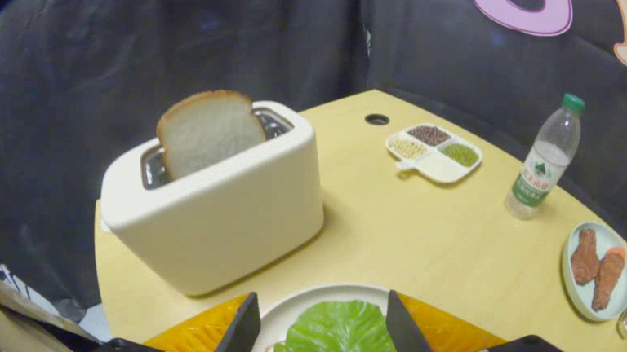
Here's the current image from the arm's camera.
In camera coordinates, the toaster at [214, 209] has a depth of 205 millimetres.
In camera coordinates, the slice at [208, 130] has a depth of 203 millimetres.
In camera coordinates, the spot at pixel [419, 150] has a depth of 432 millimetres.
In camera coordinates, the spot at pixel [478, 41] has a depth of 455 millimetres.
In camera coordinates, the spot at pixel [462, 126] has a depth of 618 millimetres.
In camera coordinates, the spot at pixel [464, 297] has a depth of 237 millimetres.
